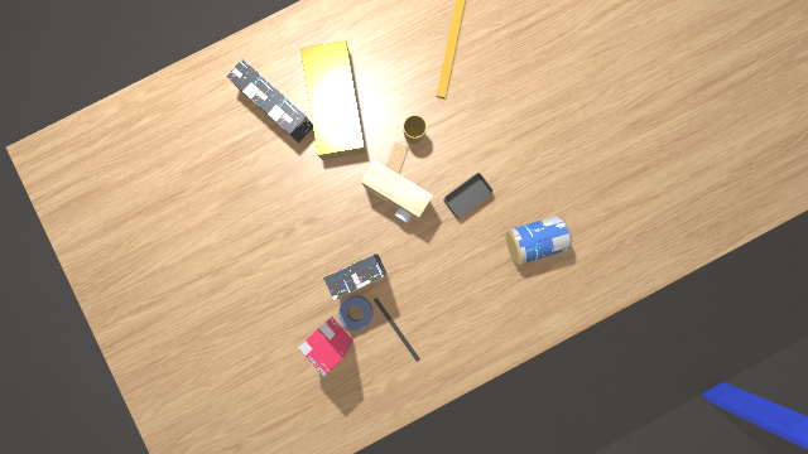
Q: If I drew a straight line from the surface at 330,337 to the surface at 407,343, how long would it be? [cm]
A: 18 cm
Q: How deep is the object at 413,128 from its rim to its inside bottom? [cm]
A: 6 cm
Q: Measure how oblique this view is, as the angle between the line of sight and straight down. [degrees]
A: 3°
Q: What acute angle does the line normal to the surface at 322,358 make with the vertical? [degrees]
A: 0°
